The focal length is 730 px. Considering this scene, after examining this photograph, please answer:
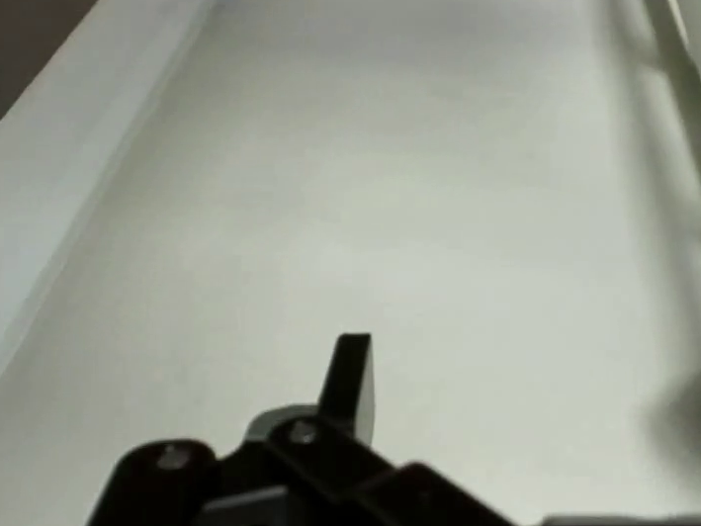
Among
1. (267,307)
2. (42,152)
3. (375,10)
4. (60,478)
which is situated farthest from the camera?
(375,10)

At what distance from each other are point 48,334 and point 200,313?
8.1 centimetres

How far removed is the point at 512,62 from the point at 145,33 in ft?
1.009

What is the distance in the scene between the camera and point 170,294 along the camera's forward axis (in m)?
0.444

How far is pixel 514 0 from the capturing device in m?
0.670

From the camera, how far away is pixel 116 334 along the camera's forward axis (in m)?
0.424

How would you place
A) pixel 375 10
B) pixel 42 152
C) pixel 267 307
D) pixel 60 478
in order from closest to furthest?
pixel 60 478 → pixel 267 307 → pixel 42 152 → pixel 375 10

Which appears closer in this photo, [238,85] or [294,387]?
[294,387]

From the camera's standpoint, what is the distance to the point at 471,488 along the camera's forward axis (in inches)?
14.14

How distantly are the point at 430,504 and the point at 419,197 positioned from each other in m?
0.419

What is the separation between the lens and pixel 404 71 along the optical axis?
59.7cm

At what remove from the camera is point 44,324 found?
1.416 feet

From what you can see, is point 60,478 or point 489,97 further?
point 489,97

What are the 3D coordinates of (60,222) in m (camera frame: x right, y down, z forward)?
(-0.178, -0.025, 0.477)

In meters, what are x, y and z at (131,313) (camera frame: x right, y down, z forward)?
(-0.125, 0.029, 0.435)

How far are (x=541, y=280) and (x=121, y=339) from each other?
0.823 ft

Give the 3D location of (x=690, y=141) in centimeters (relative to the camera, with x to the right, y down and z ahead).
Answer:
(26.1, -9.3, 53.2)

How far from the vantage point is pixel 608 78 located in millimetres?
587

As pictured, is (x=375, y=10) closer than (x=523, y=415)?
No

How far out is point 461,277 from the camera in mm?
452

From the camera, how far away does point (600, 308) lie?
43.5 cm

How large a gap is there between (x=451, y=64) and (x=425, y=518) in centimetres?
55.6

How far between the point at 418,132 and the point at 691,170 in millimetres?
205
